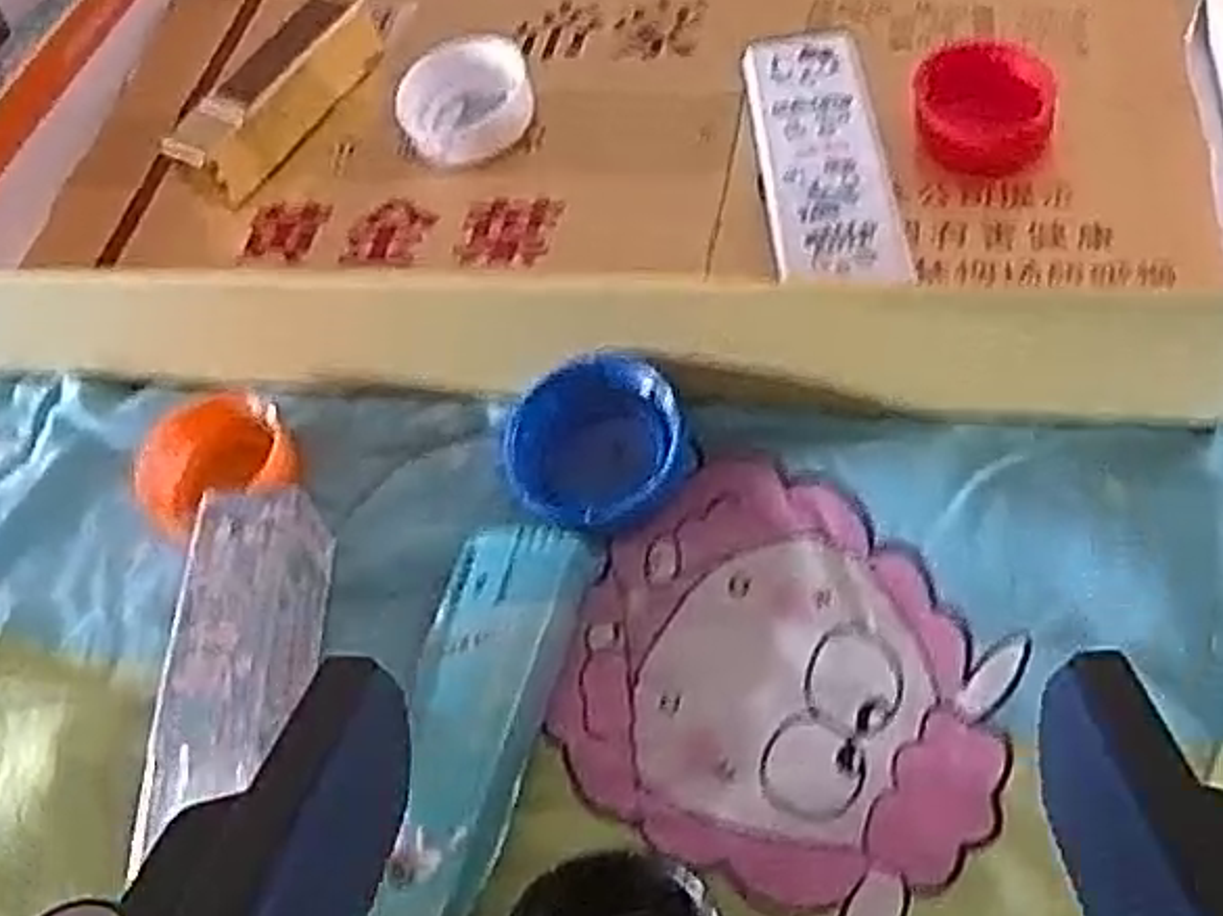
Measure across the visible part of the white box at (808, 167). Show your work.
True size ~ 2.5 cm
Edges: (760, 178), (884, 150)
Size in the image = sqrt((884 - 760)**2 + (178 - 150)**2) = 127 px
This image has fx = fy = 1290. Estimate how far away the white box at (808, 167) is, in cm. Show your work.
Distance = focal length * true size / size in the image = 1290 * 2.5 / 127 = 25.4 cm
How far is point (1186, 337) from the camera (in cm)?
19.9
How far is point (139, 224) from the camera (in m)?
0.291
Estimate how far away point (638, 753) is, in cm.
18.8
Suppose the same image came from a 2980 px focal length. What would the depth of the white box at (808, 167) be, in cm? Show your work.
Distance = focal length * true size / size in the image = 2980 * 2.5 / 127 = 58.7 cm
